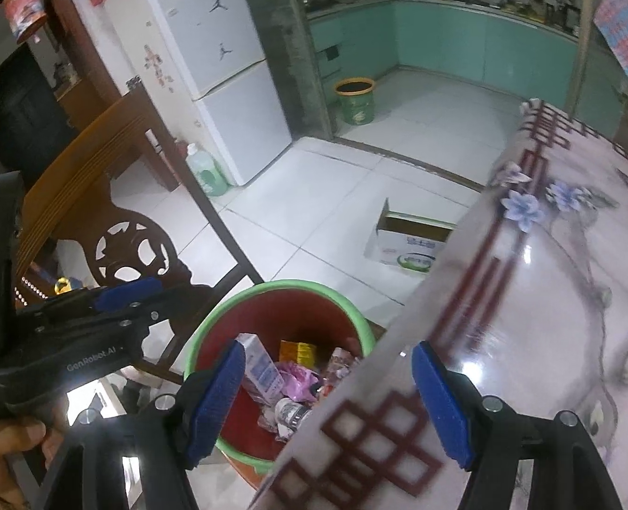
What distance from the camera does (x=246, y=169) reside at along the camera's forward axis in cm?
157.6

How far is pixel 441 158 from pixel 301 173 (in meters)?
0.79

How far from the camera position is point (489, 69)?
1.68 meters

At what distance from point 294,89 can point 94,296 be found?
1734mm

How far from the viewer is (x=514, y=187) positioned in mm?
295

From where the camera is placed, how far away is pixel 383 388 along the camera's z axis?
0.21m

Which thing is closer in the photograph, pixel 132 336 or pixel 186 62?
pixel 132 336

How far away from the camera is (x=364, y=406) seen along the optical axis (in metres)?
0.21

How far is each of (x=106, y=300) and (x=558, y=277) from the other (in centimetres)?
40.6

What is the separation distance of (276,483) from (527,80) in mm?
2674

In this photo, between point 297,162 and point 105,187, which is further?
point 297,162

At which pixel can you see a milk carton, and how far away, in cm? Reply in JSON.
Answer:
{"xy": [262, 370], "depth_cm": 40.1}

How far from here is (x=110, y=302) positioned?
0.17m

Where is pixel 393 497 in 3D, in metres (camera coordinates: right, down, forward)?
(0.059, 0.185, 0.157)

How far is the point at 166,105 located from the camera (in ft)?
4.30

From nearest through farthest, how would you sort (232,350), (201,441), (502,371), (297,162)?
(201,441) < (232,350) < (502,371) < (297,162)

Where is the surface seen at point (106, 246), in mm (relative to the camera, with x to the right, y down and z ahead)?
(-371, -22, 418)

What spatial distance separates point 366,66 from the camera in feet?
6.36
